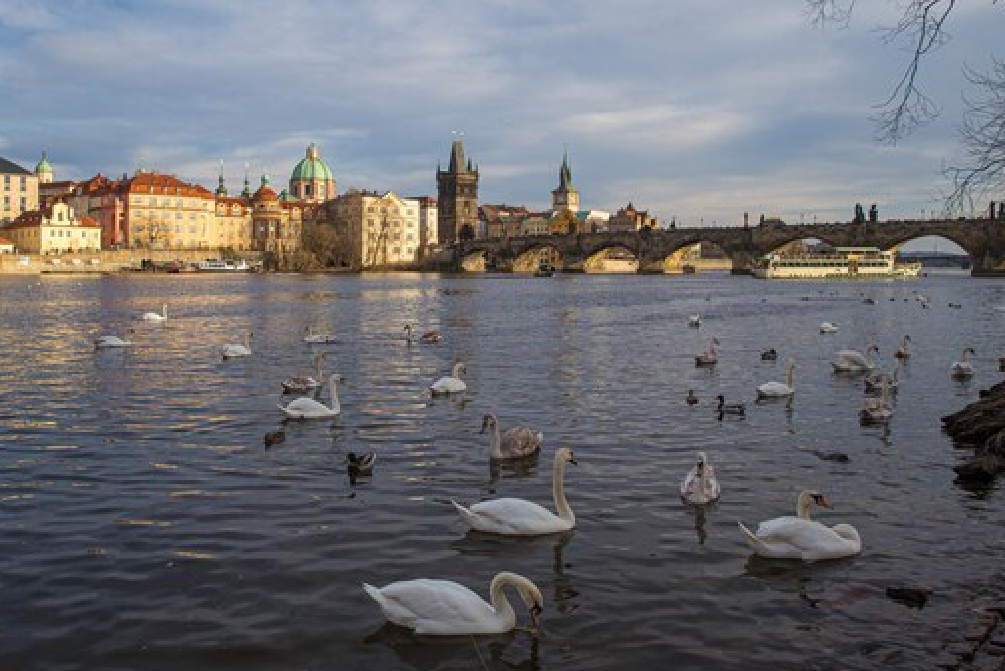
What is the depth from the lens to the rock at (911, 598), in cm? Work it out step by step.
Edges: (884, 591), (932, 596)
Actual size across the line of sight ≈ 39.9 cm
Apparent size = sqrt((932 - 884)^2 + (596 - 591)^2) = 48 px
Focal length ≈ 890 px
Depth = focal length * actual size / apparent size = 890 * 39.9 / 48 = 739.8 cm
